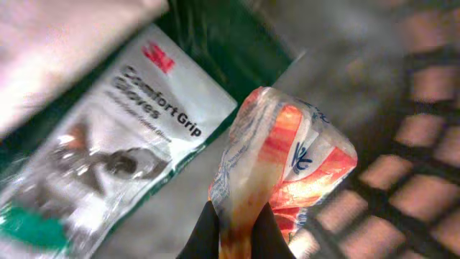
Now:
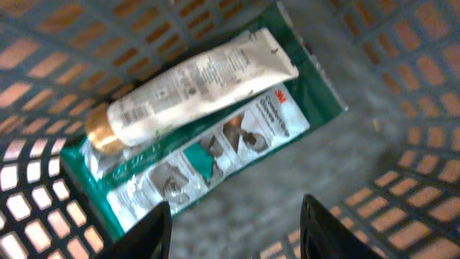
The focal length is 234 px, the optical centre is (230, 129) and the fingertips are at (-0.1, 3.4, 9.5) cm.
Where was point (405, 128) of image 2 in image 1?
[406, 70]
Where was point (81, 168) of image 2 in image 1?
out of view
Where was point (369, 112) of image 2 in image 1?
[341, 52]
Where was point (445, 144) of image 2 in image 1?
out of view
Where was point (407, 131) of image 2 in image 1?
[409, 76]
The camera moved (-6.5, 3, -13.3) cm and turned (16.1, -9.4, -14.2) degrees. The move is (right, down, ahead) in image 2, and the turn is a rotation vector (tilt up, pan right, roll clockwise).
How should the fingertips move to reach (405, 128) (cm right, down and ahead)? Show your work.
In image 1: (406, 70)
Lens distortion: small
Without the rotation = (406, 70) rotated by (-16.1, 9.4, 14.2) degrees = (476, 189)
Shift in x = 476 - 405 = 71 px
Pixels from centre = 476 - 230 = 246 px
Depth = (focal length * move right - pixels from centre * move ahead) / shift = (234 * (-6.5) - 246 * (-13.3)) / 71 = (-1521 - (-3271.8)) / 71 = 1750.8 / 71 = 24.7 cm
Right of the camera ≈ 18.7 cm
Down from the camera ≈ -0.2 cm
From the fingertips = (right, down, depth) - fingertips = (18.7, -0.2, 24.7) - (-0.1, 3.4, 9.5) = (18.8, -3.6, 15.2) cm
Between the fingers? no
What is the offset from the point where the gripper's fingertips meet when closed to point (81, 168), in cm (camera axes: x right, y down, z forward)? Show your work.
In image 1: out of view, so can't triangulate
Estimated depth ≈ 27.3 cm
Right of the camera ≈ -17.6 cm
Down from the camera ≈ 4.6 cm
From the fingertips = (right, down, depth) - fingertips = (-17.6, 4.6, 27.3) - (-0.1, 3.4, 9.5) = (-17.5, 1.2, 17.8) cm
Between the fingers? no
